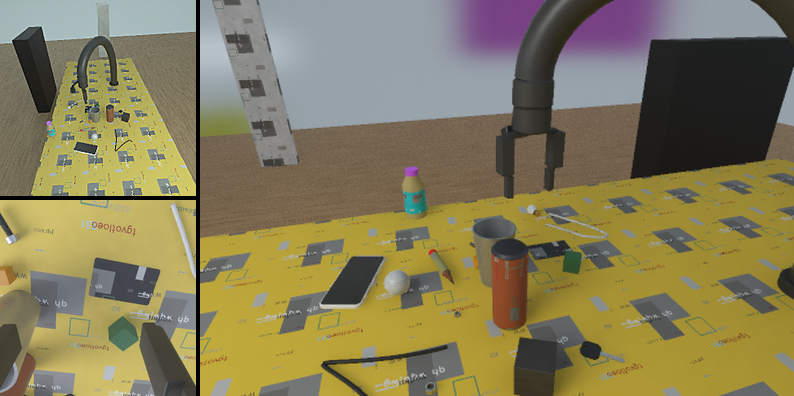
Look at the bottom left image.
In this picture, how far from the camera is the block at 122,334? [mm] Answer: 235 mm
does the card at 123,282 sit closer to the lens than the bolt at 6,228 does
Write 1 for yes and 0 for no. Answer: 0
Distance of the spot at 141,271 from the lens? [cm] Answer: 22.3 cm
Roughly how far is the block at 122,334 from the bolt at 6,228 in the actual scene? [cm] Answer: 18.7 cm
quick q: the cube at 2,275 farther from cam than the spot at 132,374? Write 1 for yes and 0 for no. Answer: 0
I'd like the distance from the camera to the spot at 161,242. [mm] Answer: 208 mm
